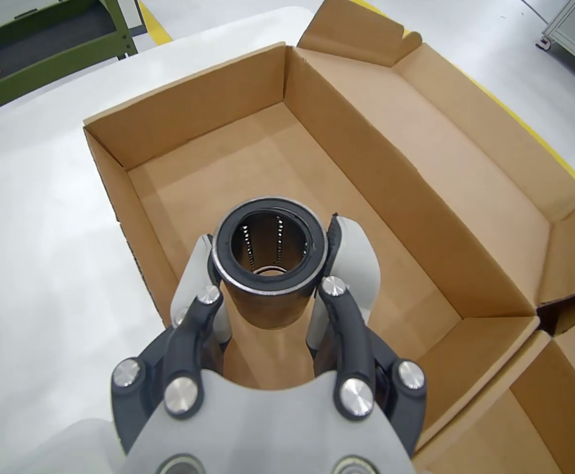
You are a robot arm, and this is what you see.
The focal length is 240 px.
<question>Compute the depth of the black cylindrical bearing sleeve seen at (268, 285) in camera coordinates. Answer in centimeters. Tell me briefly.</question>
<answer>I'd say 9.7 cm.</answer>
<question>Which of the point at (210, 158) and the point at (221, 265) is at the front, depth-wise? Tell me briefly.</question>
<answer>It looks like the point at (221, 265) is nearer.</answer>
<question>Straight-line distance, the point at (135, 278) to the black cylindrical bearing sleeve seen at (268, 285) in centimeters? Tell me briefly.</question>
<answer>Somewhere around 17.3 cm.</answer>
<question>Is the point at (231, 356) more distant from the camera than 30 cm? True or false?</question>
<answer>False</answer>
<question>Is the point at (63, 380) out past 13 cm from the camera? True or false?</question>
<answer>True</answer>
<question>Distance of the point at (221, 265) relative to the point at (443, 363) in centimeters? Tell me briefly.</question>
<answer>Approximately 18.1 cm.</answer>
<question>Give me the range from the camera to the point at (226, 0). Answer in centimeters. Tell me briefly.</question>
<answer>Close to 157.3 cm.</answer>
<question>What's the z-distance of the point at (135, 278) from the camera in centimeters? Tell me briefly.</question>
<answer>That's 20.8 cm.</answer>
